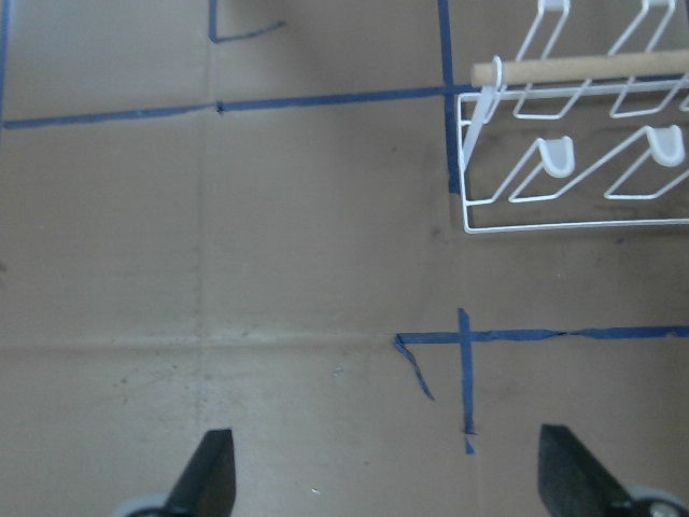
**Question:** Camera-to-surface at (x=56, y=417) range? A rough figure will do.
**Answer:** 490 mm from the camera.

**Question:** The surface at (x=336, y=293) closer than 400 mm to the lens? Reply YES or NO.
**Answer:** NO

**Question:** Depth reading at the surface at (x=55, y=147)? A rough figure will do.
**Answer:** Around 532 mm.

